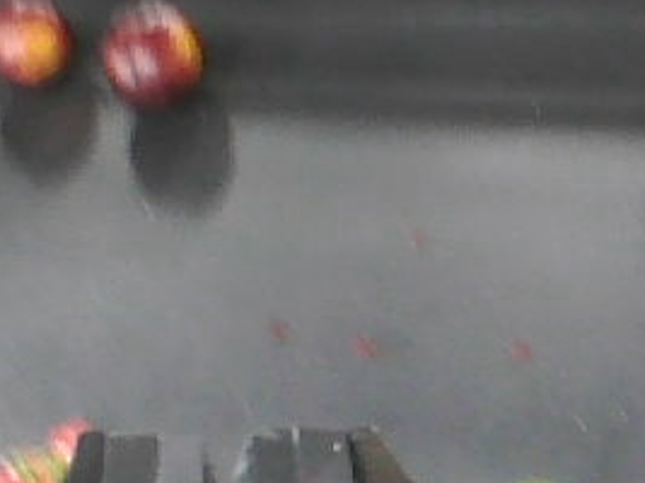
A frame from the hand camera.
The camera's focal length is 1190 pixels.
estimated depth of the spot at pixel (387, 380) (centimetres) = 58.7
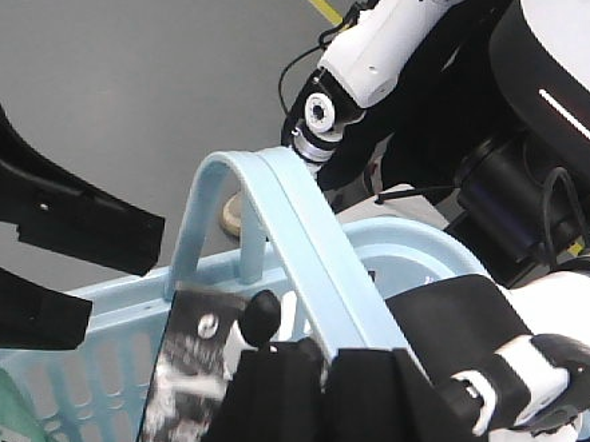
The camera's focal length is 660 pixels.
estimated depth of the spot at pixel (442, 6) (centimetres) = 72.5
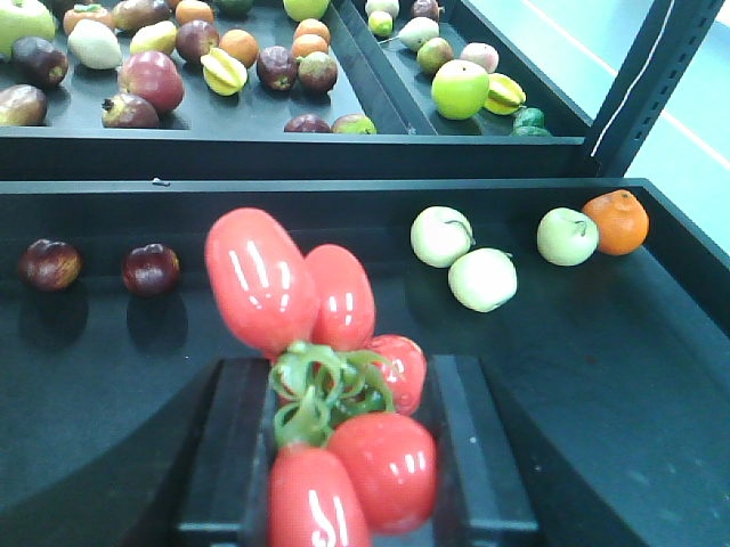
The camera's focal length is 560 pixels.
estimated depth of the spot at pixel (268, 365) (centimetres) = 10.9
